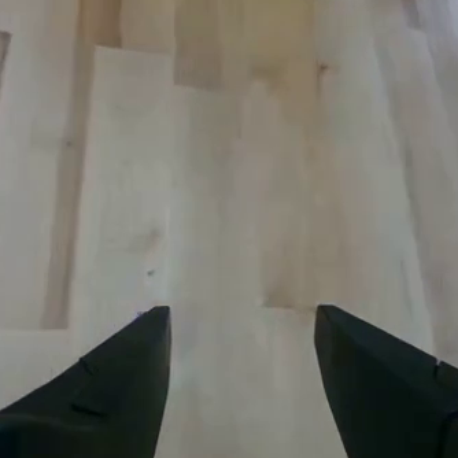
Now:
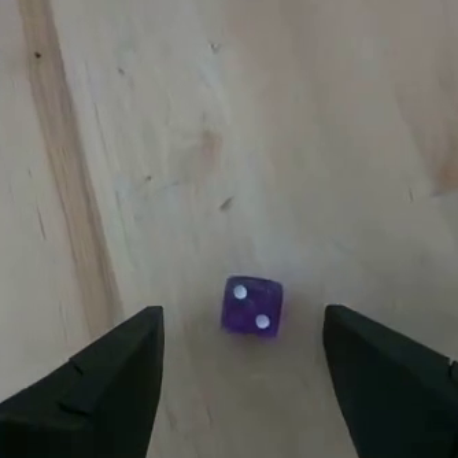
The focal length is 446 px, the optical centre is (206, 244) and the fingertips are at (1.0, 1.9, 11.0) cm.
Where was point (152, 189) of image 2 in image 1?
[112, 248]
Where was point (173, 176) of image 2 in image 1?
[126, 245]
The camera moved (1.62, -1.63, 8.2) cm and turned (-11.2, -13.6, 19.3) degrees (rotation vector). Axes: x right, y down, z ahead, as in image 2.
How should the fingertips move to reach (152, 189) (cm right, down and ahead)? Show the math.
In image 1: (112, 248)
Lens distortion: small
Without the rotation = (112, 248) rotated by (11.2, 13.6, -19.3) degrees = (209, 175)
Disparity in x = 209 - 152 = 57 px
Pixels from centre = 209 - 206 = 3 px
Depth = (focal length * move right - pixels from centre * move ahead) / disparity = (446 * 1.62 - 3 * 8.2) / 57 = (722.52 - 24.6) / 57 = 697.92 / 57 = 12.2 cm
Right of the camera = (x - centre x) * depth / focal length = (152 - 206) * 12.2 / 446 = -1.5 cm
Down from the camera = (y - centre y) * depth / focal length = (189 - 244) * 12.2 / 446 = -1.5 cm
From the fingertips = (right, down, depth) - fingertips = (-1.5, -1.5, 12.2) - (1.0, 1.9, 11.0) = (-2.5, -3.4, 1.2) cm
Between the fingers? no
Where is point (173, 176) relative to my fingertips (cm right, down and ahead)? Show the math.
In image 1: (126, 245)
Lens distortion: small
Without the rotation = (126, 245) rotated by (11.2, 13.6, -19.3) degrees = (221, 167)
Disparity in x = 221 - 173 = 48 px
Pixels from centre = 221 - 206 = 15 px
Depth = (focal length * move right - pixels from centre * move ahead) / disparity = (446 * 1.62 - 15 * 8.2) / 48 = (722.52 - 123) / 48 = 599.52 / 48 = 12.5 cm
Right of the camera = (x - centre x) * depth / focal length = (173 - 206) * 12.5 / 446 = -0.9 cm
Down from the camera = (y - centre y) * depth / focal length = (176 - 244) * 12.5 / 446 = -1.9 cm
From the fingertips = (right, down, depth) - fingertips = (-0.9, -1.9, 12.5) - (1.0, 1.9, 11.0) = (-1.9, -3.8, 1.5) cm
Between the fingers? no
